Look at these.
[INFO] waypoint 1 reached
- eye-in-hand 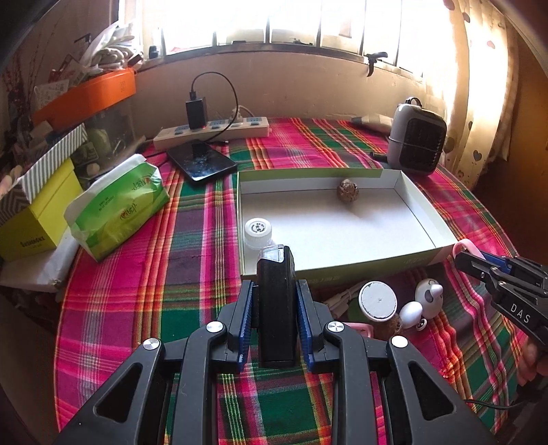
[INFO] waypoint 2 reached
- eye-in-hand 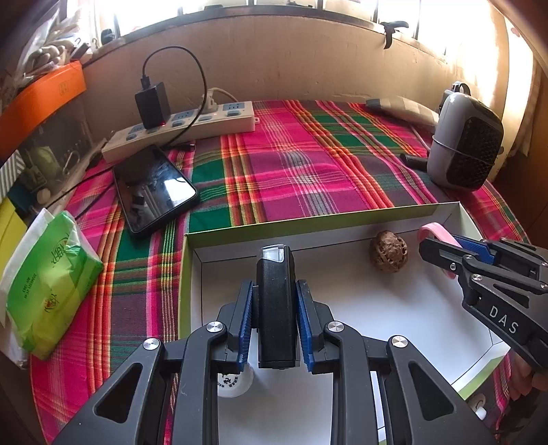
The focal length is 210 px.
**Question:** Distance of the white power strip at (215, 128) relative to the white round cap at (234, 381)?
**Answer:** 28.8 cm.

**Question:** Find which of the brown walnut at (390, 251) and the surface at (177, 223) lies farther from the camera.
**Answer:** The surface at (177, 223).

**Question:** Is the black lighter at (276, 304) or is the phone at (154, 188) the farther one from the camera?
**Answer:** The phone.

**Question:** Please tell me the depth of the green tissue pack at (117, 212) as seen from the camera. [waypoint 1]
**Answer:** 19.8 cm.

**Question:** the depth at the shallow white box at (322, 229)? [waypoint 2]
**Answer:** 14.0 cm.

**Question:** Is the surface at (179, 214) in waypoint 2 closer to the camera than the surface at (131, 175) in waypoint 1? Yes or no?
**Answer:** Yes.

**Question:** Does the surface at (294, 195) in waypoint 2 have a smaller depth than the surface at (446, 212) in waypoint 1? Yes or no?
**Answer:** Yes.

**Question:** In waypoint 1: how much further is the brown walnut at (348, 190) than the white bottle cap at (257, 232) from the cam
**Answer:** 4.8 cm.

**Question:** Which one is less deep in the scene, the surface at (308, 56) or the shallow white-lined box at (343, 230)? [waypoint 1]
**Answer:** The shallow white-lined box at (343, 230).

